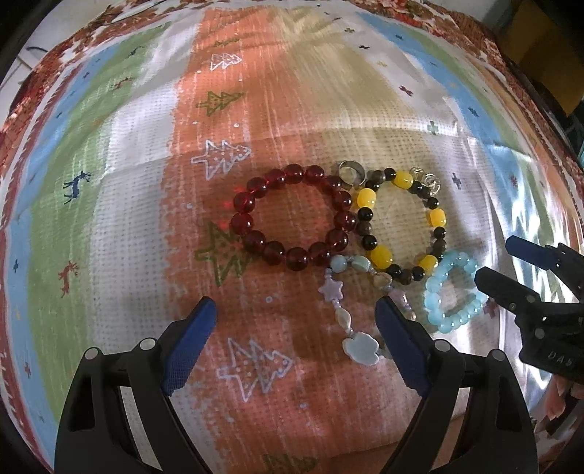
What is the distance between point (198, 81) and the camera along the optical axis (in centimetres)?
16.3

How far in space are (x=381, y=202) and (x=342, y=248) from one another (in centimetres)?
4.6

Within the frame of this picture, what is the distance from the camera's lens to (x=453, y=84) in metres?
0.23

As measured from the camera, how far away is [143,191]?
12.9 cm

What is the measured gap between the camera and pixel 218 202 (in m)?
0.13

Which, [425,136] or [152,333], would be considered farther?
[425,136]

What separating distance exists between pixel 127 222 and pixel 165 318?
7.1cm

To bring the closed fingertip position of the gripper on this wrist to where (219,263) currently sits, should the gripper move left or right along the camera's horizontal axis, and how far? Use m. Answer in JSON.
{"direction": "left", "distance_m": 0.043}

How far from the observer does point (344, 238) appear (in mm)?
129

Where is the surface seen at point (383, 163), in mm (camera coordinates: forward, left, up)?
(153, -66, 58)

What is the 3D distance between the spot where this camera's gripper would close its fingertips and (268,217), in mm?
52

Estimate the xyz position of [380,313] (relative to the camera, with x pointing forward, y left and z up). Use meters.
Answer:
(0.105, -0.043, -0.037)

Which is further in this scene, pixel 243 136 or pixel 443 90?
pixel 443 90

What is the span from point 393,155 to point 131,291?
0.685ft

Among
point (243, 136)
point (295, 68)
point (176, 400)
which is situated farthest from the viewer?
point (295, 68)

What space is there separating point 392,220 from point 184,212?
5.33 inches

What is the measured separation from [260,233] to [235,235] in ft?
0.05

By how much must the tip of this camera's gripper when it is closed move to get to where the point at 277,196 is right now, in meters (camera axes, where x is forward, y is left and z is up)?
(0.009, 0.011, 0.063)

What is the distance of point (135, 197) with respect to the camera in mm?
127

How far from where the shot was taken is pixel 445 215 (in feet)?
0.48

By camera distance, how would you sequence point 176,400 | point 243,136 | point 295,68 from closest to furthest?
point 176,400 < point 243,136 < point 295,68

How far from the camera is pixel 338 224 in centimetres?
13.3

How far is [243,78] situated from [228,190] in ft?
0.42

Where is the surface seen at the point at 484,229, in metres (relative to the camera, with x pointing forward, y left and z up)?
(0.152, -0.173, 0.011)

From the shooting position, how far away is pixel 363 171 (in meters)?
0.14

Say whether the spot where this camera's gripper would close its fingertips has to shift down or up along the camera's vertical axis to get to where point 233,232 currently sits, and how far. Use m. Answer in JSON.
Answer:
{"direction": "up", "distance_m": 0.040}

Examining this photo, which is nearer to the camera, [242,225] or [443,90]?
[242,225]
